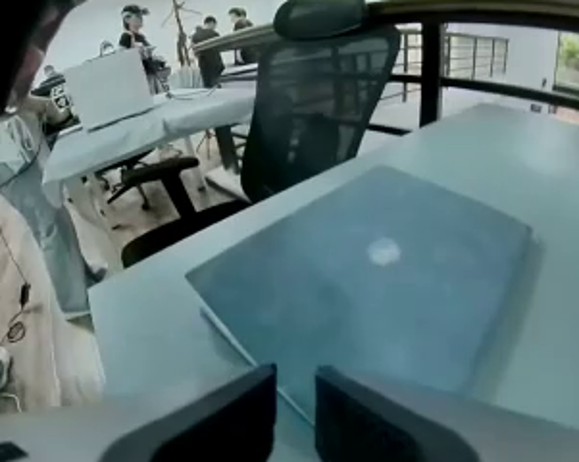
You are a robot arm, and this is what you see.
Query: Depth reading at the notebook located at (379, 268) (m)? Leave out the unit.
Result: 0.188
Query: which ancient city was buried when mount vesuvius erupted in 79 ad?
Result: pompeii was buried by the eruption, along with nearby towns like herculaneum.
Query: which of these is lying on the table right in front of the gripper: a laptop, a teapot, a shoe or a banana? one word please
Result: laptop
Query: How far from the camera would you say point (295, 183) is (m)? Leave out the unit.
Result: 0.856
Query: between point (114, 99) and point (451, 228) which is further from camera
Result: point (114, 99)
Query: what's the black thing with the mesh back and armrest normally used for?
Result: it's an office chair, so it's normally used for sitting at a desk.
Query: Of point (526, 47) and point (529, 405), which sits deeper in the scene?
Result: point (526, 47)
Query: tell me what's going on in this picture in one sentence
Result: a robot gripper is over a pale table with a closed laptop on it, with a black mesh office chair, covered tables and a few people in the background.
